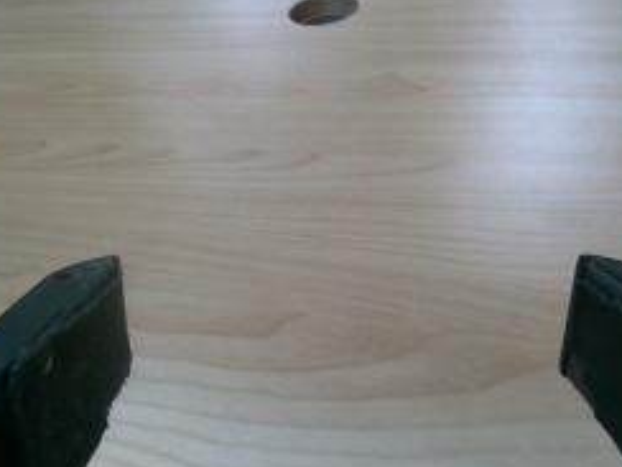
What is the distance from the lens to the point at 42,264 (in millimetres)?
256

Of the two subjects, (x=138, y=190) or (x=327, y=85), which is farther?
(x=327, y=85)

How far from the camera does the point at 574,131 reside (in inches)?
10.58

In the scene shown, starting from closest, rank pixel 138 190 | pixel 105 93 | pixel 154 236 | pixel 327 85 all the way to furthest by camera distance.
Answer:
1. pixel 154 236
2. pixel 138 190
3. pixel 327 85
4. pixel 105 93

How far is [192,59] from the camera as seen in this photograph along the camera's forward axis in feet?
1.22

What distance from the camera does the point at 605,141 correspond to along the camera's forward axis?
0.26 m

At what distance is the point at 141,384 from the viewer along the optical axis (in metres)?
0.20

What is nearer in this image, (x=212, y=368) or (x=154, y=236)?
(x=212, y=368)

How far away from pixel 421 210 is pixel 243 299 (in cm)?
8.7

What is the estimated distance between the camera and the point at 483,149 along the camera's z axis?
0.27 metres

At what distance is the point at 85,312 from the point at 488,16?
0.35 meters

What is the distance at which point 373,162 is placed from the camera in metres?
0.27

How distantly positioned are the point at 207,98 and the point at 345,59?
8.7 centimetres

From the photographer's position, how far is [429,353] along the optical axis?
197mm

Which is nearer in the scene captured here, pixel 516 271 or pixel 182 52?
pixel 516 271

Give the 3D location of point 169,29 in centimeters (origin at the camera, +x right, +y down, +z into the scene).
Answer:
(-10.5, -15.0, 41.2)

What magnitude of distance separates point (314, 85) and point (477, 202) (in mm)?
133

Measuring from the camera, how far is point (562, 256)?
0.715ft

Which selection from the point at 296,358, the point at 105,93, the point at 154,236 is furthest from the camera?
the point at 105,93

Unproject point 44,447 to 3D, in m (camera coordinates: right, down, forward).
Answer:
(-0.034, 0.027, 0.068)

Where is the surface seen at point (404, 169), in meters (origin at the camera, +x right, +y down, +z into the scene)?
(0.044, -0.030, 0.266)

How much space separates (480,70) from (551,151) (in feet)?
0.26
